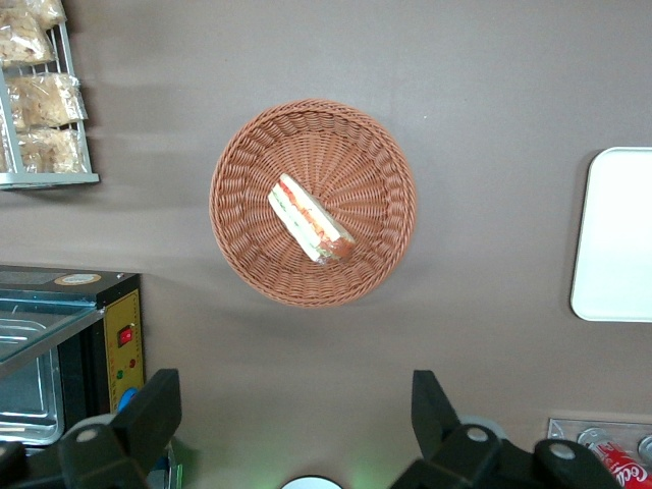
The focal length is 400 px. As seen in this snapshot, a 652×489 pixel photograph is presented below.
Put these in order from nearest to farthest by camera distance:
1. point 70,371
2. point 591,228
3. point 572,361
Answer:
point 70,371
point 591,228
point 572,361

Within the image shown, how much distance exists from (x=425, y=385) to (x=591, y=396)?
0.686 metres

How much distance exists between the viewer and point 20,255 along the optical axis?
0.652 meters

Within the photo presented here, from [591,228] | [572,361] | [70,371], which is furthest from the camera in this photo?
[572,361]

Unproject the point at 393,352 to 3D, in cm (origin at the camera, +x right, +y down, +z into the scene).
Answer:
(10.7, 17.0, 65.2)

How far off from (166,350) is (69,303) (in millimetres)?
187

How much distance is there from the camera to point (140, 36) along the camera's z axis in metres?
0.577

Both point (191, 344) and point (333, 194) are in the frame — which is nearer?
point (333, 194)

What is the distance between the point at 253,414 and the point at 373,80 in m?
0.579

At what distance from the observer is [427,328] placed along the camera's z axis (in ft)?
2.104

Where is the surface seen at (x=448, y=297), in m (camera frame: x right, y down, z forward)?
(0.191, 0.077, 0.630)

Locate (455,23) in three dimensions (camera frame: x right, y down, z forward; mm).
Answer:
(179, -318, 553)

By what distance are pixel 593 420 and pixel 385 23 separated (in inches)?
28.08

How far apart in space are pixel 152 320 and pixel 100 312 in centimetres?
12.5

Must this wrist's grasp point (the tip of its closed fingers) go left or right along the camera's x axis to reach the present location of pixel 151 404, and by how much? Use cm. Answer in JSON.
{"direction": "left", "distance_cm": 4.4}

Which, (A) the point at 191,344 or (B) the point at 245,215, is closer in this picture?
(B) the point at 245,215

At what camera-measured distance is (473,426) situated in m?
0.107

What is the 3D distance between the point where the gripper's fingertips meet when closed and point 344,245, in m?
0.362

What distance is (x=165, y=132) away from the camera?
601 millimetres

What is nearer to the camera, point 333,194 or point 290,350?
point 333,194

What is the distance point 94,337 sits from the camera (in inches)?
21.10

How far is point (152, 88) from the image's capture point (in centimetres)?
58.9

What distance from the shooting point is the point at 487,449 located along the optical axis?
0.098 meters

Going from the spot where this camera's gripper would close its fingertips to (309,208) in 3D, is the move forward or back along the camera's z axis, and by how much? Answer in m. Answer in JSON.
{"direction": "forward", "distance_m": 0.361}

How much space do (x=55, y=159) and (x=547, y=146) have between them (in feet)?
2.370

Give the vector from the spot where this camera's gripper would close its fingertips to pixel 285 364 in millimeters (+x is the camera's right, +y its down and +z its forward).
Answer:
(-60, 141, 502)

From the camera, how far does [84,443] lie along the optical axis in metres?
0.101
